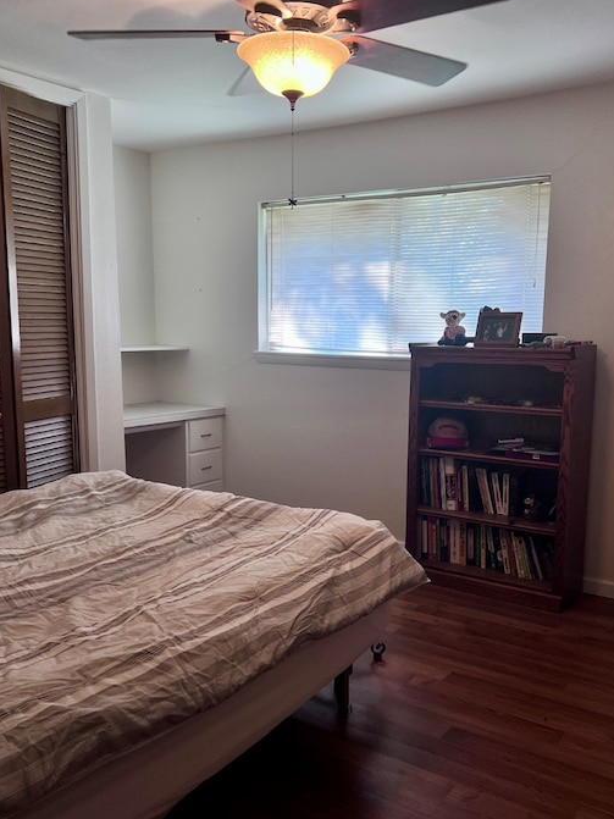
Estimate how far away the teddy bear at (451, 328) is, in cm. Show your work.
Edge pixels: (452, 309), (452, 346)
True size ~ 18.7 cm
Apparent size = 346 - 309 = 37 px
Focal length ~ 700 px
Depth = focal length * true size / apparent size = 700 * 18.7 / 37 = 353.8 cm
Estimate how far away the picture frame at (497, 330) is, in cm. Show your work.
Edge pixels: (476, 328), (521, 328)
True size ~ 21.8 cm
Apparent size = 521 - 476 = 45 px
Depth = focal length * true size / apparent size = 700 * 21.8 / 45 = 339.1 cm
